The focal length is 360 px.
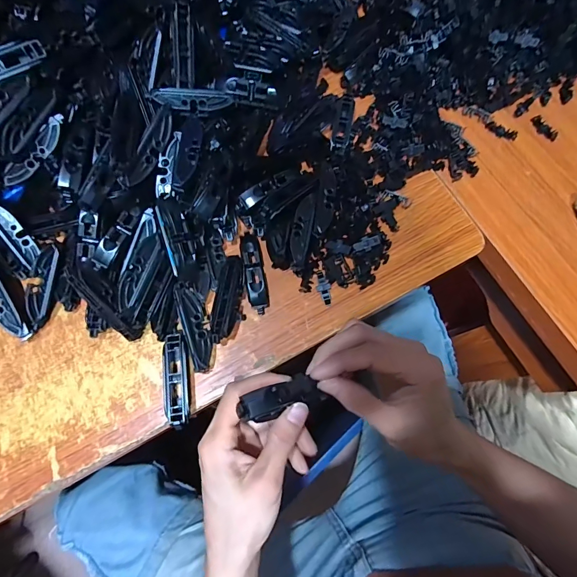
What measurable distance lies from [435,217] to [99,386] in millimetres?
370

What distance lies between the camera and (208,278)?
33.2 centimetres

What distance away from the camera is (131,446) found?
0.30 meters

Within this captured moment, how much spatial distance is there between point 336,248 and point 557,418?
448 millimetres

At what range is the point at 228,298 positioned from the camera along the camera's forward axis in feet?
1.04

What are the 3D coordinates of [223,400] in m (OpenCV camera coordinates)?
(-0.044, 0.076, 0.242)

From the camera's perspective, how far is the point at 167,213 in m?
0.30

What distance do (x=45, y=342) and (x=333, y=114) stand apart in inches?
14.59

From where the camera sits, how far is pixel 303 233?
336mm

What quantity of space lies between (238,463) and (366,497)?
262 millimetres

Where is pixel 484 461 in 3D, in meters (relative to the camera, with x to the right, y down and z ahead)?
(0.142, 0.125, 0.260)

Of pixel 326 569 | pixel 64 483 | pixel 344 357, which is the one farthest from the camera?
pixel 326 569

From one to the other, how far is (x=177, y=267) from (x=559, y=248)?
0.39m

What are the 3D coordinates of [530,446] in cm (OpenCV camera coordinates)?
(38.1, 24.9, 56.8)

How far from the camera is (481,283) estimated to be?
0.45 meters

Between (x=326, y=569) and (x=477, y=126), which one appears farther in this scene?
(x=477, y=126)

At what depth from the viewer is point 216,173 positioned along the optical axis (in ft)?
1.05

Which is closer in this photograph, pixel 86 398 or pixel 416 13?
pixel 86 398

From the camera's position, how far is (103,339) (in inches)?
12.80

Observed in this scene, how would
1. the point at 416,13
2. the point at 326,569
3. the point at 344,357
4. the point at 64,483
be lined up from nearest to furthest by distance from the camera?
the point at 344,357, the point at 64,483, the point at 326,569, the point at 416,13

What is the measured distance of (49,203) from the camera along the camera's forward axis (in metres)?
0.34

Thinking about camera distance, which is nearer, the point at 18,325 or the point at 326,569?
the point at 18,325

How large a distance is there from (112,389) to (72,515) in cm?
27.3
